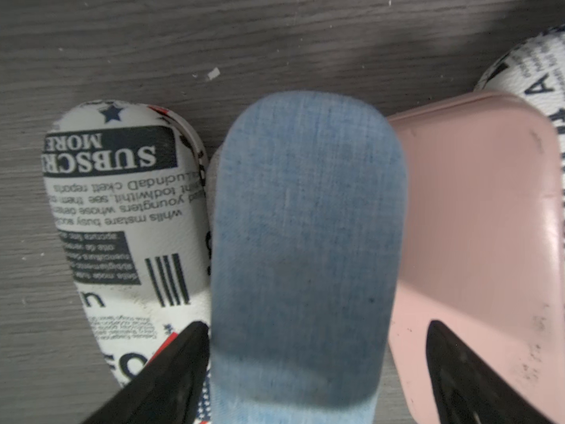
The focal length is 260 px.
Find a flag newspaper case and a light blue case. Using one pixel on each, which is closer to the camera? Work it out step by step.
Flag newspaper case: at (117, 214), depth ≈ 10.2 cm
Light blue case: at (305, 227), depth ≈ 7.1 cm
Compare the depths: 7.1 < 10.2
Closer to the camera: light blue case
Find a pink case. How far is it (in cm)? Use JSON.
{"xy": [473, 227], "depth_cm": 8.8}
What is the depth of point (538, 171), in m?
0.078
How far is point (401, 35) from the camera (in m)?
0.112
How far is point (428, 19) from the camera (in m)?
0.111
